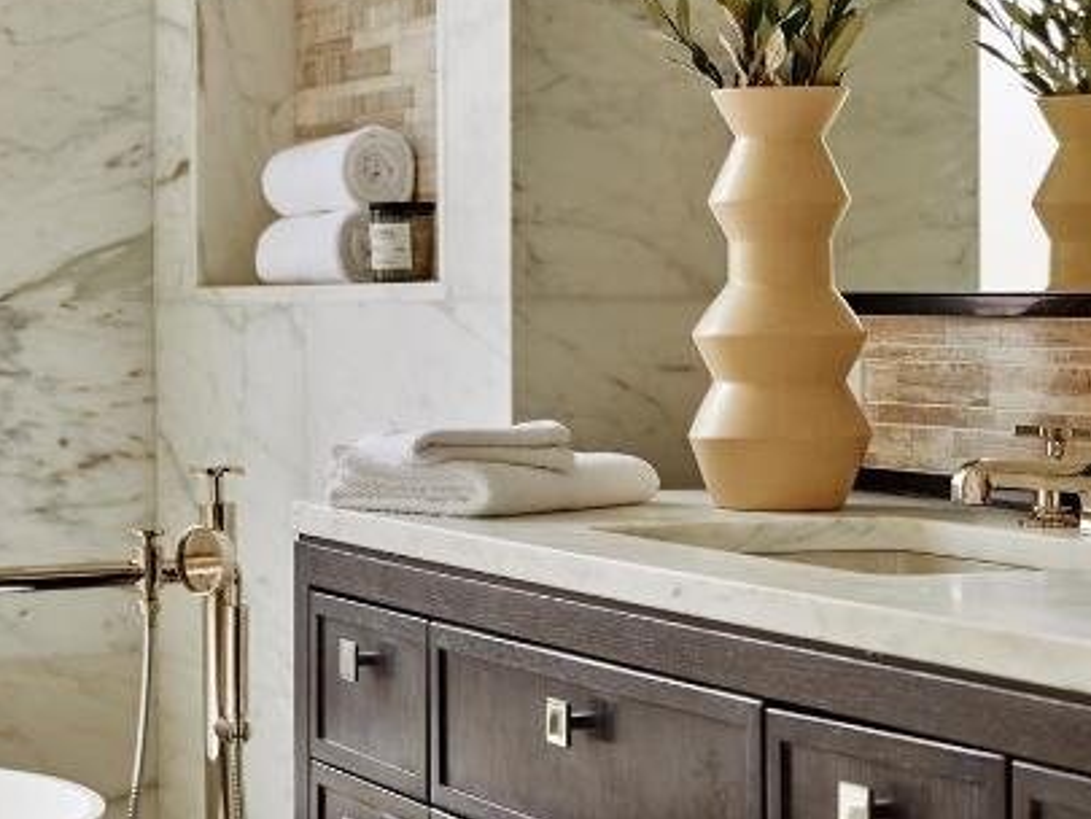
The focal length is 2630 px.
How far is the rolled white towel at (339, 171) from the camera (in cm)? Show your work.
Edges: (262, 190), (416, 157)
Actual size ≈ 20.2 cm
Size in the image = √((416 - 262)² + (190 - 157)²) = 157 px
Distance = focal length · actual size / size in the image = 2630 · 20.2 / 157 = 338.4 cm
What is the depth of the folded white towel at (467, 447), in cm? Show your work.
Edges: (336, 448), (571, 444)
Actual size ≈ 23.0 cm
Size in the image = √((571 - 336)² + (448 - 444)²) = 235 px
Distance = focal length · actual size / size in the image = 2630 · 23.0 / 235 = 257.4 cm
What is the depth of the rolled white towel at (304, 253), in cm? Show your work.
Edges: (254, 251), (368, 249)
Actual size ≈ 14.7 cm
Size in the image = √((368 - 254)² + (251 - 249)²) = 114 px
Distance = focal length · actual size / size in the image = 2630 · 14.7 / 114 = 339.1 cm
